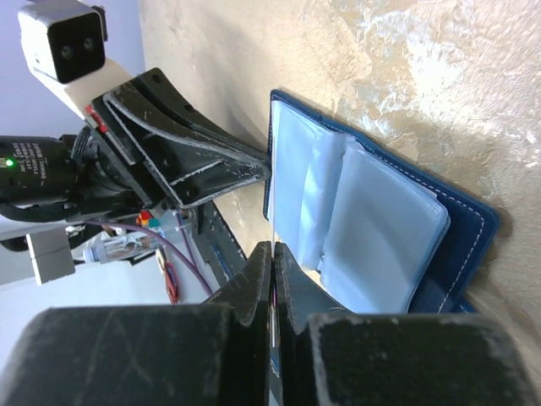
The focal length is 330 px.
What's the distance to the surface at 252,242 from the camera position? The surface at 252,242 sits about 32.9 cm away.
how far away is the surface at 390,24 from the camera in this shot Roughly 13.4 cm.
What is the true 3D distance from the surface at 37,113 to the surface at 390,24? My estimate is 69.7 cm.
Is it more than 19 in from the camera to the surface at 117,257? yes
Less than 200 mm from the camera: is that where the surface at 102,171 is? no
